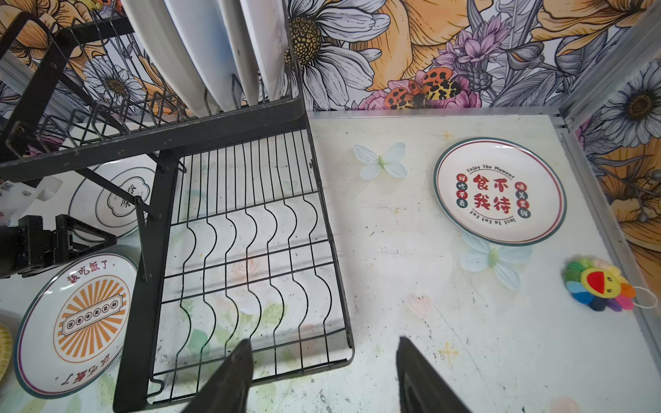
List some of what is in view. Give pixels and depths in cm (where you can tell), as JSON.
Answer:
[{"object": "red-character plate", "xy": [499, 191], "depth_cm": 40.2}, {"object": "rainbow sunflower toy", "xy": [599, 282]}, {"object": "orange-sunburst plate", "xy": [76, 322], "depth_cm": 38.2}, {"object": "black wire dish rack", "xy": [243, 232]}]

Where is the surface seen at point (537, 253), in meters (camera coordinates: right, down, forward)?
(0.333, 0.049, 0.359)

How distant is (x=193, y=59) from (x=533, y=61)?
1.873 feet

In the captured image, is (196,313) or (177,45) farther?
(196,313)

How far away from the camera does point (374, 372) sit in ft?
1.034

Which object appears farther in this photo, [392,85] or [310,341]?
[392,85]

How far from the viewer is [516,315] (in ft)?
1.073

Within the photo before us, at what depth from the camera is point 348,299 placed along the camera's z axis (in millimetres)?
356

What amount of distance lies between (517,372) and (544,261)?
0.529 feet

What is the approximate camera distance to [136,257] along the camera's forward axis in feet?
1.379

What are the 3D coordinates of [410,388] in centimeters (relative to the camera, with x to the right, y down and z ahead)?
(2.8, 5.2, 7.6)

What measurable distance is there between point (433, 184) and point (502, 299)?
0.198 meters

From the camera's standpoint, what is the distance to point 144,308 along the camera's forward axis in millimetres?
326

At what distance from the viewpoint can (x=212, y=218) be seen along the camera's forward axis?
420mm

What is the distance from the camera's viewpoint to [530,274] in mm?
347

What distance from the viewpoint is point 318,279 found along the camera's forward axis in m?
0.369

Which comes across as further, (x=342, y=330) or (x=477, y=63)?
(x=477, y=63)

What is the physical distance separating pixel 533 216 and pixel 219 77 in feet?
1.560
